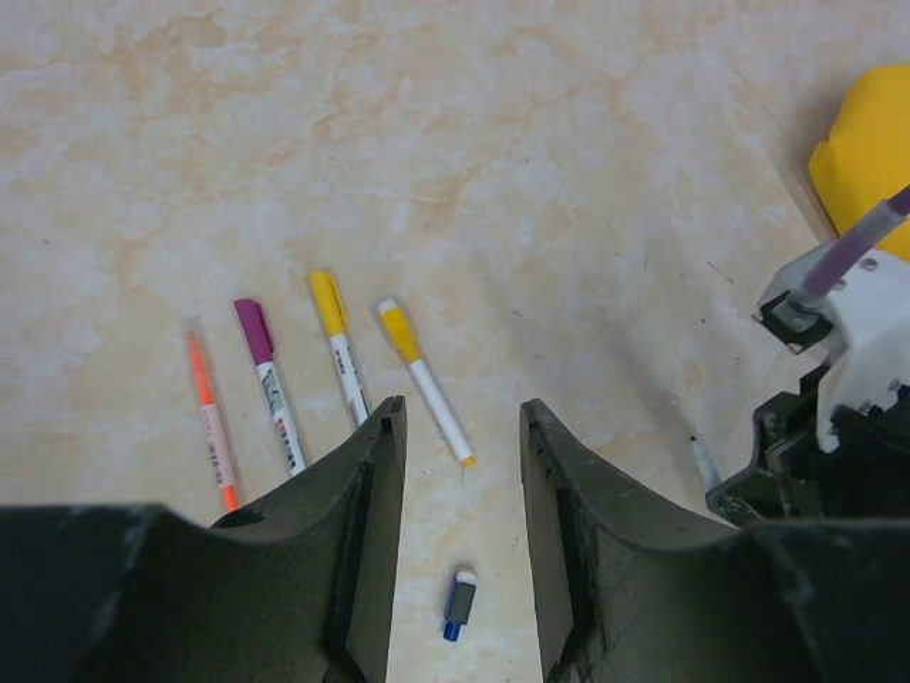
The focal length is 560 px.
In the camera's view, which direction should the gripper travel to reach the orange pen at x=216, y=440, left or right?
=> left
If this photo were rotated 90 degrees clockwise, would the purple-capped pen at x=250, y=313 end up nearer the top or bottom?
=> top
